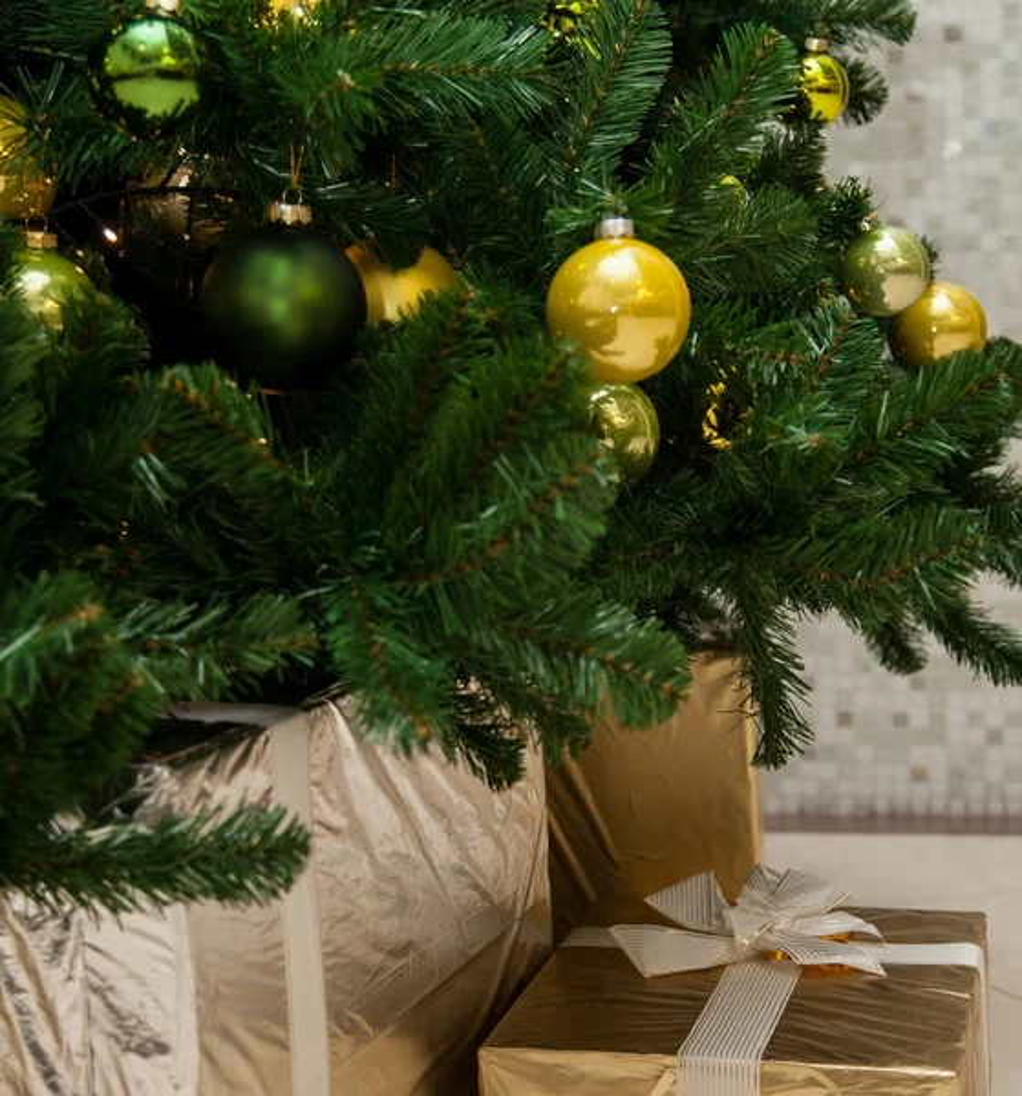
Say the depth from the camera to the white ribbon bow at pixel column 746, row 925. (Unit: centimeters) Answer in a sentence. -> Seen from the camera, the white ribbon bow at pixel column 746, row 925 lies at a depth of 137.2 cm.
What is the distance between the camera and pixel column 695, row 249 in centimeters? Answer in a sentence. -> Pixel column 695, row 249 lies at roughly 117.1 cm from the camera.
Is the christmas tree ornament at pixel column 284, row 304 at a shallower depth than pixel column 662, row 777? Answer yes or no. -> Yes
